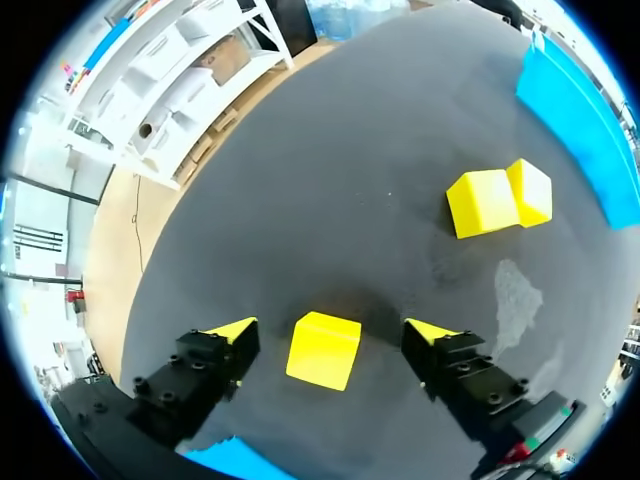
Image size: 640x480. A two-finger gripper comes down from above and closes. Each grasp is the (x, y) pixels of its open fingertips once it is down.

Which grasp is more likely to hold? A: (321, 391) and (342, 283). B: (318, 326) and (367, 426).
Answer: A

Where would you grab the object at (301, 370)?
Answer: [[284, 330], [374, 352]]

